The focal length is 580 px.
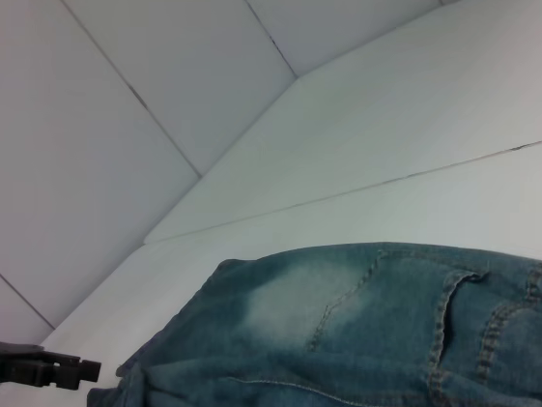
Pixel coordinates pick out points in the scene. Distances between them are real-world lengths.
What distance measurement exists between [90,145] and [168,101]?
0.185m

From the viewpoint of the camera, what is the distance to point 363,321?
40.4 centimetres

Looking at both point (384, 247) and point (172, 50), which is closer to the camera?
point (384, 247)

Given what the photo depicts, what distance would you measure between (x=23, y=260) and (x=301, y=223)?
50.2 centimetres

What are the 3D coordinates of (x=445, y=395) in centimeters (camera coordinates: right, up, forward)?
(7.7, -8.4, 25.9)

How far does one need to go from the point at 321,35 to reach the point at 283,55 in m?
0.118

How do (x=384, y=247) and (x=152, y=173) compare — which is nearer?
(x=384, y=247)

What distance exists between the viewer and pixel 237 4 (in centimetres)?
125.8

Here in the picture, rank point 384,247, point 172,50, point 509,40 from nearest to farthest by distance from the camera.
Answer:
1. point 384,247
2. point 509,40
3. point 172,50

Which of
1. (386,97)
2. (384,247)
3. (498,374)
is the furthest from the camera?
(386,97)

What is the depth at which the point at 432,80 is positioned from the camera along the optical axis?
0.805 metres

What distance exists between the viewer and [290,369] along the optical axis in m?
0.374

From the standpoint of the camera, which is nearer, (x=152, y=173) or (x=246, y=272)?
(x=246, y=272)

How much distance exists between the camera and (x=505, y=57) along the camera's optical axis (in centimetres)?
71.2

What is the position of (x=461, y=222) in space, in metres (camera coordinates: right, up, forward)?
(0.156, -0.016, 0.480)

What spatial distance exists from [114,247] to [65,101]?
0.264 metres

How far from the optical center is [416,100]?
782 mm

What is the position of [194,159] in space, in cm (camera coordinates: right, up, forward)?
(-15.1, 8.6, 116.0)

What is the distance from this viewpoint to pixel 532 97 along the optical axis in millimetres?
586

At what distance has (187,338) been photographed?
0.584 meters

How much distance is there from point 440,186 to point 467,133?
0.088 m

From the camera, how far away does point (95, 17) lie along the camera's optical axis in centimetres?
104.3

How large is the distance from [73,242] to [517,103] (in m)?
0.722
